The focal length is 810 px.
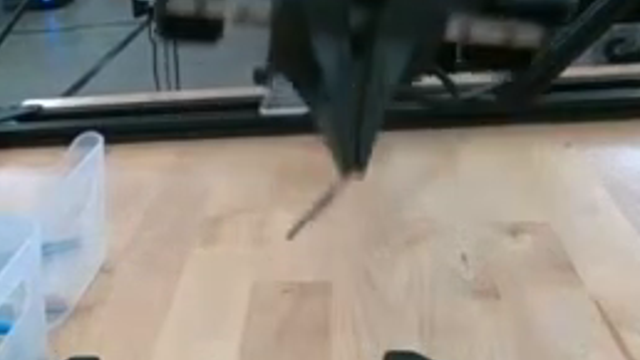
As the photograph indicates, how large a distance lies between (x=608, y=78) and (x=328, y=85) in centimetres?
52.3

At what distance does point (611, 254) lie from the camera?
0.52 metres

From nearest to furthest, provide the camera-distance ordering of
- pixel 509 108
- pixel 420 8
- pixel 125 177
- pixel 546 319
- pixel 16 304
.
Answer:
pixel 420 8
pixel 16 304
pixel 546 319
pixel 125 177
pixel 509 108

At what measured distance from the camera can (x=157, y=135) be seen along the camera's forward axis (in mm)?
765

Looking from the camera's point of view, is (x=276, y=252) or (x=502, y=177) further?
(x=502, y=177)

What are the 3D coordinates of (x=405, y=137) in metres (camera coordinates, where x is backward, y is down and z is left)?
(-0.734, -0.036, -0.070)

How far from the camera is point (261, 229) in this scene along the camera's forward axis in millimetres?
569

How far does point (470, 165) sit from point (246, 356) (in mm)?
305

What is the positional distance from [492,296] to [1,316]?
10.63 inches

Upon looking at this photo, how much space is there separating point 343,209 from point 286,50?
0.24 meters

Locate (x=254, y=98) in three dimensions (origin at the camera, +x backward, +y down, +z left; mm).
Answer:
(-814, -81, 68)

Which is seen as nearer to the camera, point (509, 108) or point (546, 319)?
point (546, 319)

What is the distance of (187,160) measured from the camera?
0.71 metres

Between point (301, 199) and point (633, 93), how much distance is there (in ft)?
1.07

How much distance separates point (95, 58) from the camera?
13.896 ft

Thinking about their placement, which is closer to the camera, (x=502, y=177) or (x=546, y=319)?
(x=546, y=319)

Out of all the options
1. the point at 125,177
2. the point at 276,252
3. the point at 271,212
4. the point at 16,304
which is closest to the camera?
the point at 16,304

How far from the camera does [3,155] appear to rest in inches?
29.32

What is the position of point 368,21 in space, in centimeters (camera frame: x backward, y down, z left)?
(-35.9, -6.7, -1.8)

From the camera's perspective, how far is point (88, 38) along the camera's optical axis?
4732 millimetres

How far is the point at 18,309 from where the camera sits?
0.39m

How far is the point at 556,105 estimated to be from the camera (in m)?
0.75

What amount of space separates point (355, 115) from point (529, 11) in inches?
3.56
